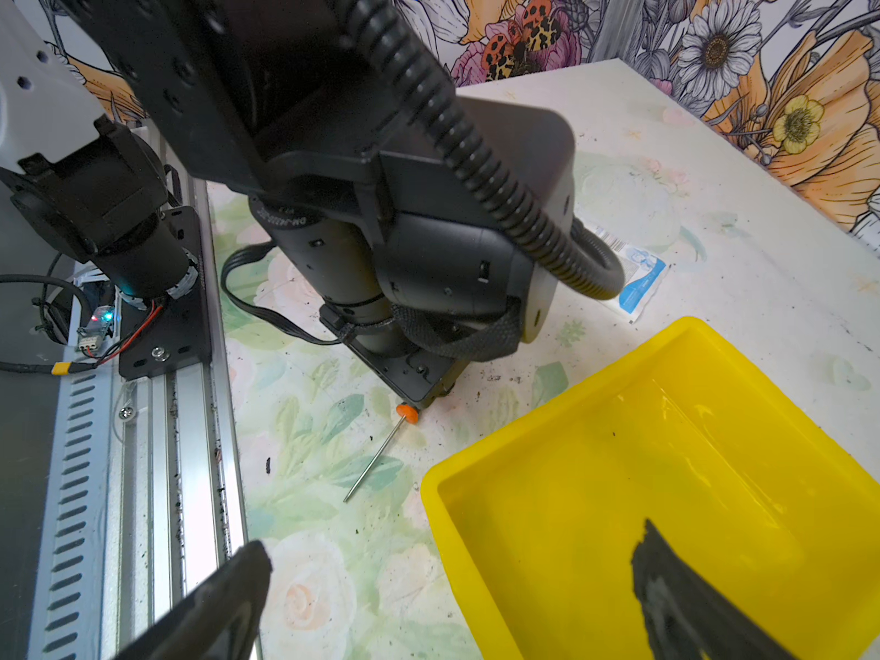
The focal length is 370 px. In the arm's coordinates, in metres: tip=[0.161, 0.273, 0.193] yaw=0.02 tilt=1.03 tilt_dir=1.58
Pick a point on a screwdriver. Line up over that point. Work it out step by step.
Screwdriver: pixel (378, 457)
Going straight down, the gripper lands at: (442, 576)
Offset right in the image ≈ -0.051 m
Offset up in the image ≈ 0.079 m
Image right, in the arm's axes = (cos(yaw), sin(yaw)) = (cos(0.02), sin(0.02)) = (1.000, 0.020)
Image up, in the arm's axes = (-sin(yaw), cos(yaw)) = (-0.020, 1.000)
Move = offset right * image right + offset up * image up = -0.051 * (1.000, 0.020) + 0.079 * (-0.020, 1.000) = (-0.053, 0.078) m
Goal = tip + move = (0.161, 0.273) + (-0.053, 0.078) = (0.108, 0.351) m
Length of the move = sqrt((-0.053)^2 + 0.078^2) = 0.094 m
Lined up before moving (within 0.02 m)? 0.094 >= 0.02, so no
